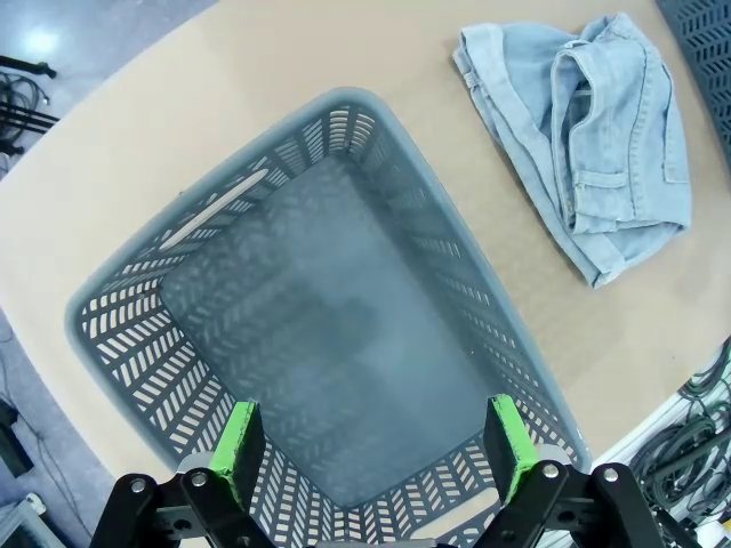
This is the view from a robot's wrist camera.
Prompt: The surface at x=135, y=248 — depth?
A. 9.2cm B. 41.0cm C. 19.5cm
Response: C.

Prompt: Need depth of the surface at x=351, y=314 from the camera.
A. 49.5cm B. 15.5cm C. 33.7cm D. 22.9cm
Response: C.

Prompt: How far off is the surface at x=591, y=235 from the surface at x=351, y=314?
A. 7.6cm B. 15.4cm C. 21.8cm D. 10.8cm
Response: C.

